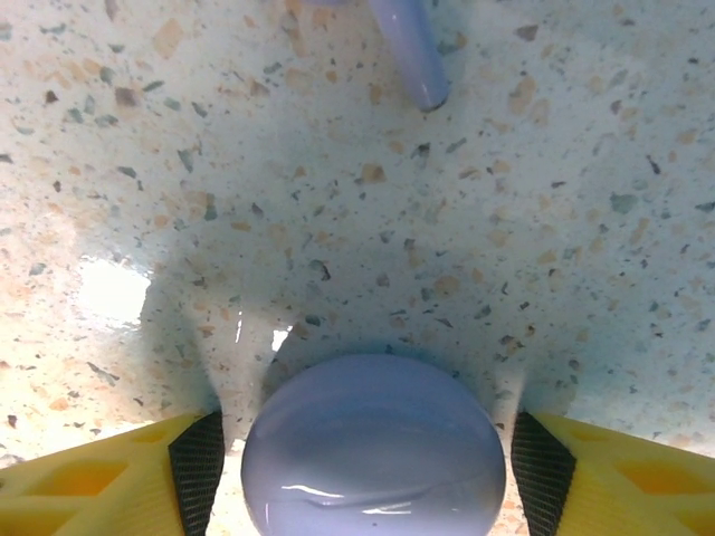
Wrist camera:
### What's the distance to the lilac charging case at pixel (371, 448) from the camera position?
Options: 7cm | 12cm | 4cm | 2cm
7cm

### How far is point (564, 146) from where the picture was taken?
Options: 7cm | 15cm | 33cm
7cm

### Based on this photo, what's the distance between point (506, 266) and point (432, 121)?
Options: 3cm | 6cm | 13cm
3cm

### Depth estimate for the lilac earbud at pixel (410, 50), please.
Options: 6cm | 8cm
6cm

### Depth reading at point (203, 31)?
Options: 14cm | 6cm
6cm

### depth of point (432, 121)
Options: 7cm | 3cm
7cm

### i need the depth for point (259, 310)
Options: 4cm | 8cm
8cm

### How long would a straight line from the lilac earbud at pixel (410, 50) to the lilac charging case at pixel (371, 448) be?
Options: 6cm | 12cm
6cm

